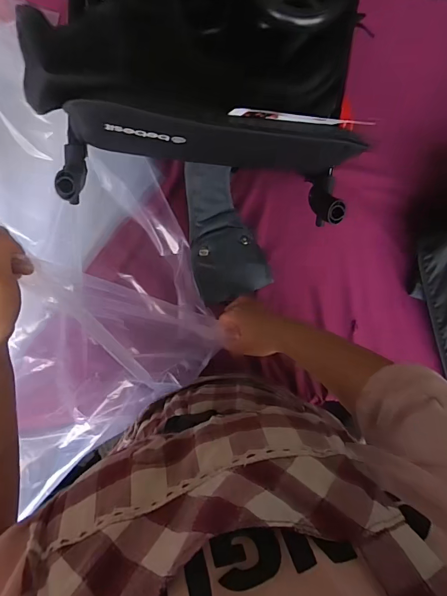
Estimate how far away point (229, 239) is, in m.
0.594
